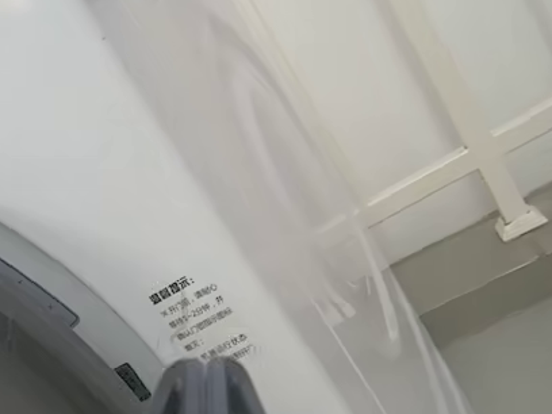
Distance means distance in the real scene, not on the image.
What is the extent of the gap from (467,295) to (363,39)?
15.12 inches

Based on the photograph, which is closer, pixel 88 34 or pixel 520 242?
pixel 88 34

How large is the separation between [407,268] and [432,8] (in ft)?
1.248

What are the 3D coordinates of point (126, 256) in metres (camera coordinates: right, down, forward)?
(-0.061, 0.020, 0.270)

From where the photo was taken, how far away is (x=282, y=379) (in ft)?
0.925

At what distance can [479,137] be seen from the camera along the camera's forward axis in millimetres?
971

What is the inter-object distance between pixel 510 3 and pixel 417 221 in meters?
0.329

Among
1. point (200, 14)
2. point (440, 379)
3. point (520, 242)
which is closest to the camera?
point (200, 14)

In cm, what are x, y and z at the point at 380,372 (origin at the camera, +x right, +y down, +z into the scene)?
(5.9, 9.4, 38.0)

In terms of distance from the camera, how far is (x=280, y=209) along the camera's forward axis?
365mm

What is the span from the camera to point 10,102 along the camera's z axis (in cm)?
25.4

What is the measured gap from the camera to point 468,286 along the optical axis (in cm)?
95.3

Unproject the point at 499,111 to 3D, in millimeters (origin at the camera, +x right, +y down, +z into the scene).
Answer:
(323, -137, 1037)

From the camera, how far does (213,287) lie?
0.891 ft

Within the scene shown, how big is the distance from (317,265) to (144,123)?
0.516 feet

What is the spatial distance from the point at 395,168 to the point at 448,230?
136 millimetres

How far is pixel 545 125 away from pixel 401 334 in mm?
586

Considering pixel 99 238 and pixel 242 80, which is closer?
pixel 99 238

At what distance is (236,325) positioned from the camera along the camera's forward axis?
27.6 cm

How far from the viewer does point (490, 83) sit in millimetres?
1027

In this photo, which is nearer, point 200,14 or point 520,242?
point 200,14

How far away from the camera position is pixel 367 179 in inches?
40.78

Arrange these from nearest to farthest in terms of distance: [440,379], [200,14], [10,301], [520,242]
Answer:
[10,301] → [200,14] → [440,379] → [520,242]
